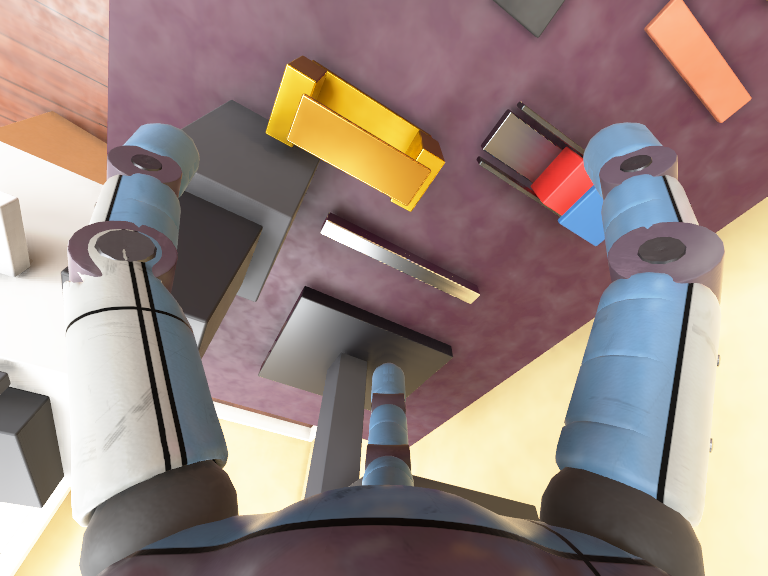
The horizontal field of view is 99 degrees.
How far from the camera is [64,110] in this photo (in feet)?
3.680

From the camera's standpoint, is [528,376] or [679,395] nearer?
[679,395]

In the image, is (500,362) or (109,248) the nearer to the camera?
(109,248)

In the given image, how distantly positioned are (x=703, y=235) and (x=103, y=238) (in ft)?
0.377

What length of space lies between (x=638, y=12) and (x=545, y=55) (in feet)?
0.294

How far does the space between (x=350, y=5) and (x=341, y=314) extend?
1.372ft

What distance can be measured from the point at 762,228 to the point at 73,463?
971 mm

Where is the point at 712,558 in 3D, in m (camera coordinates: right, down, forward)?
(0.518, 0.427, 0.521)

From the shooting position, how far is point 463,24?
34.4cm

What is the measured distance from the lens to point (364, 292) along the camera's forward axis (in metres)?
0.589

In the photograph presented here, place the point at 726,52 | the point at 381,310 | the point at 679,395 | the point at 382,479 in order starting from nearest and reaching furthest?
the point at 679,395 < the point at 382,479 < the point at 726,52 < the point at 381,310

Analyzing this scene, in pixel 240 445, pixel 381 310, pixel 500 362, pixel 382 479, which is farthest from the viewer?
pixel 240 445

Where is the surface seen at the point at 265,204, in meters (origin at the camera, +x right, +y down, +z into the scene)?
(-0.103, -0.073, 0.287)

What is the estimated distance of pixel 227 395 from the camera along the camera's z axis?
2.694 feet

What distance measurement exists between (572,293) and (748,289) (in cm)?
34.5

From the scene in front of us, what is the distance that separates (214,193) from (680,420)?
31.3 cm

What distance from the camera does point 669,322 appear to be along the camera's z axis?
5.5cm

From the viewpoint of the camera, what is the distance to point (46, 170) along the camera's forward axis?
43.5 cm

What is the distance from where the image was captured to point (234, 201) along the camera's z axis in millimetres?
284

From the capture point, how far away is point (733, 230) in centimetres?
66.9

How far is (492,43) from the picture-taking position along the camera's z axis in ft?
1.161

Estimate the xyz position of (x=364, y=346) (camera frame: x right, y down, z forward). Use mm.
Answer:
(-38, 113, 640)

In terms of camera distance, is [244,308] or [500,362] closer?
[244,308]
